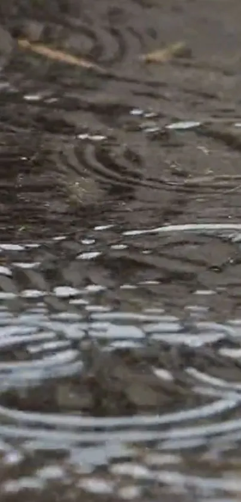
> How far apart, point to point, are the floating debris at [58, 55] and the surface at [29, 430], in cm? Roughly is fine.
~35 centimeters
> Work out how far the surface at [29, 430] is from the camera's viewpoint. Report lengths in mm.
~481 millimeters
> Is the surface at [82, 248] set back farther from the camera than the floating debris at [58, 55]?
No
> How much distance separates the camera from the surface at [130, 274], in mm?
~550 millimeters
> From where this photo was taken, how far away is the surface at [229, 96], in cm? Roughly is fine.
~72 centimeters
